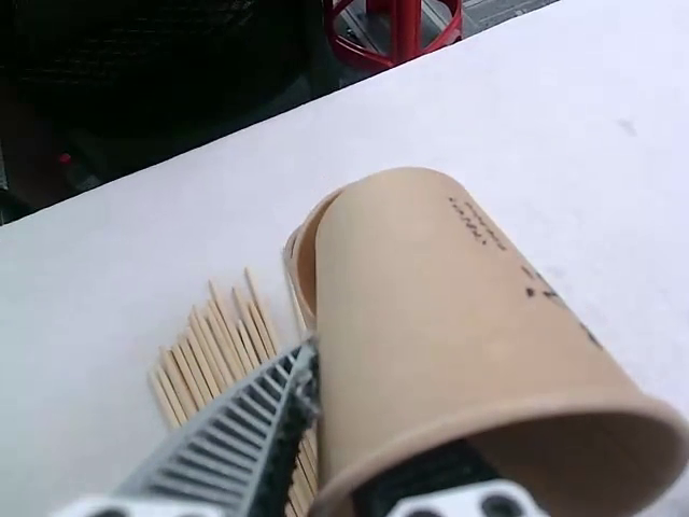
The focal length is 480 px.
Guess how far the wooden chopsticks located at 210,349 is from the lens. Answer in a sentence. From the lens, the wooden chopsticks located at 210,349 are about 35.4 centimeters away.
What's the camera depth reading for point 228,198? Answer in a sentence. Point 228,198 lies at roughly 41.7 centimeters from the camera.
distance camera point 137,377
Answer in a sentence. The distance from the camera to point 137,377 is 35.4 centimeters.
Need depth of point 299,153 from the camera. Answer in a sentence. The depth at point 299,153 is 43.2 centimeters.
Pick the nearer of point 69,336 and point 212,27. Answer in a sentence. For point 69,336 versus point 212,27, closer to the camera is point 69,336.
